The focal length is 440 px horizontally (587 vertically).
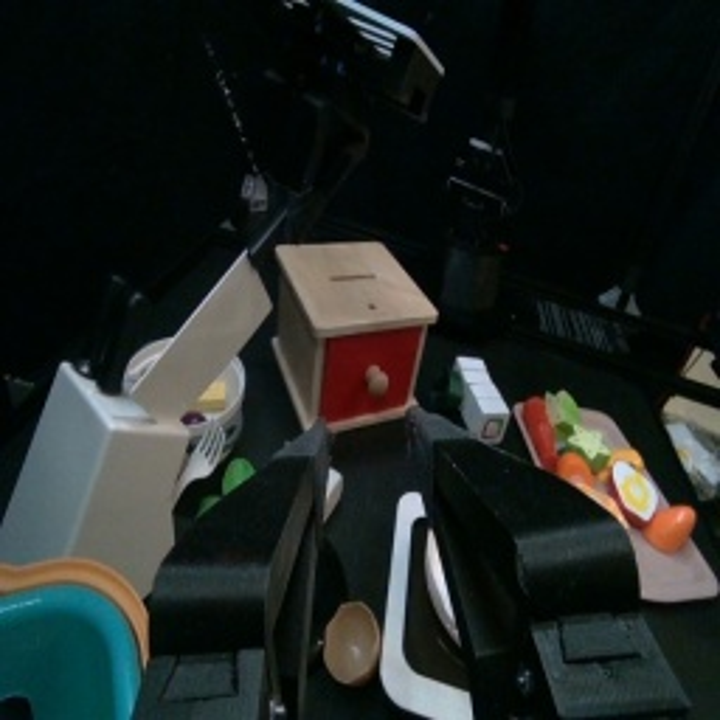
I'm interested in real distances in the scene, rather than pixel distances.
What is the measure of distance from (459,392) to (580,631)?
0.505m

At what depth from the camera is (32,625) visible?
0.205 m

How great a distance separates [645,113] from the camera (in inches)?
29.49

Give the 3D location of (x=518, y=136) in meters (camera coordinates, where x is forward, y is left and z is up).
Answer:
(0.807, -0.290, 0.314)

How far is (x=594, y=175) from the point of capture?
80.1 centimetres

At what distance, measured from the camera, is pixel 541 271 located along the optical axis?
0.886 metres

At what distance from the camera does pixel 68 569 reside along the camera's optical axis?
215 millimetres

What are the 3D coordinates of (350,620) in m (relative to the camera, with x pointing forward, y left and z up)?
(0.347, 0.009, -0.152)

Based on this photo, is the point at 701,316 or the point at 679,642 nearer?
the point at 679,642

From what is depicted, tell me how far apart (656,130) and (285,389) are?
0.716 meters

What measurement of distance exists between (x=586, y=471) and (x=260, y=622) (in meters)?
0.512

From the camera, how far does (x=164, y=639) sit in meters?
0.068

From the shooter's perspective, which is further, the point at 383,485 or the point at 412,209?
the point at 412,209

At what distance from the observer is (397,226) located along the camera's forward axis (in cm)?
92.3

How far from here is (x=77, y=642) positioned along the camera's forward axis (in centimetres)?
20.6

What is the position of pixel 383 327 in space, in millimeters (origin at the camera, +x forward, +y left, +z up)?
(484, -25, 29)

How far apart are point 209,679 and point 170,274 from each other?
0.684 meters

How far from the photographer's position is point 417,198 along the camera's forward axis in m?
0.893

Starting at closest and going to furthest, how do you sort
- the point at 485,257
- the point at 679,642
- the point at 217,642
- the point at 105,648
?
the point at 217,642 < the point at 105,648 < the point at 679,642 < the point at 485,257

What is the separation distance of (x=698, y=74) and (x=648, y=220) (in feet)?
0.596

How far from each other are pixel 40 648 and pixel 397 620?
0.237 metres

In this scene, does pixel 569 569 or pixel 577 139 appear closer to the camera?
pixel 569 569

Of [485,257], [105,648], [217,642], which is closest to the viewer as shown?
[217,642]
